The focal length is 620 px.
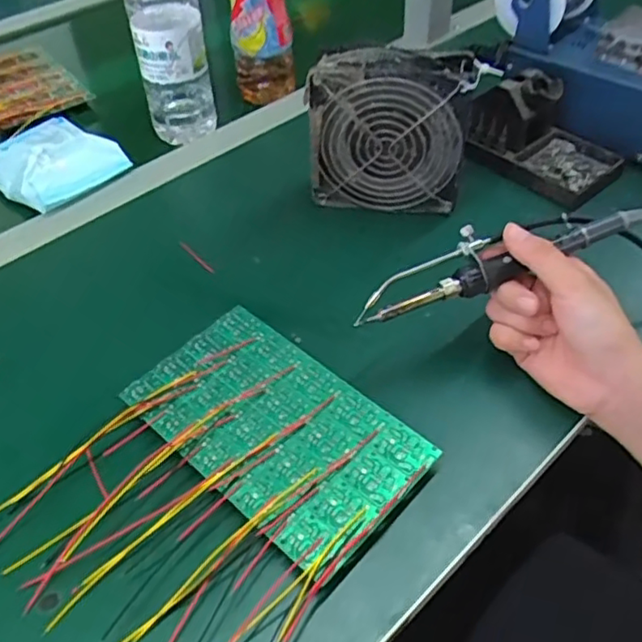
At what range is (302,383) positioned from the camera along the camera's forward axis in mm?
394

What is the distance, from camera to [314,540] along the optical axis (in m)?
0.33

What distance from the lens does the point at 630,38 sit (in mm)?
539

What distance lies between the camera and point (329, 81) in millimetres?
451

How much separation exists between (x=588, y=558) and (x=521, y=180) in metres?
0.32

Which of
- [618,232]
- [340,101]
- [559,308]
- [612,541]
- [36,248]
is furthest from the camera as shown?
[612,541]

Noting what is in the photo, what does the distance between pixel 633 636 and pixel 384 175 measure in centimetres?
38.4

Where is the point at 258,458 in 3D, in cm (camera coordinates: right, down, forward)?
(-3.6, 7.9, 35.9)

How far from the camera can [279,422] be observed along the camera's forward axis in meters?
0.38

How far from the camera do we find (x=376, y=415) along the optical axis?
0.38m

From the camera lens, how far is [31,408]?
41.9 cm

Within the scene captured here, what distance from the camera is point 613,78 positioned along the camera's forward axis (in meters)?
0.53

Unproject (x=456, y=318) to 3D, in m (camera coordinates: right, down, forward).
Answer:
(0.094, -0.001, 0.432)

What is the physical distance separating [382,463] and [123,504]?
0.15 meters

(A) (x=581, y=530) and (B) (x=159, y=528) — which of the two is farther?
(A) (x=581, y=530)

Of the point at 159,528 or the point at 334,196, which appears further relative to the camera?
the point at 334,196

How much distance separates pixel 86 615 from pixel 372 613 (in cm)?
14.5

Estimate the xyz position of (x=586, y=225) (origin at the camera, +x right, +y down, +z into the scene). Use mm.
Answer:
(171, -61, 401)

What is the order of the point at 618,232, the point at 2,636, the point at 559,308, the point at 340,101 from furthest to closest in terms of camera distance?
the point at 340,101 → the point at 618,232 → the point at 559,308 → the point at 2,636

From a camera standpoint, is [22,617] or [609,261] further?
[609,261]

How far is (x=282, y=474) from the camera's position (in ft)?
1.16

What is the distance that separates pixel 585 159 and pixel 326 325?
0.30 m

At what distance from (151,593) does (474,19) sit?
69.0 centimetres
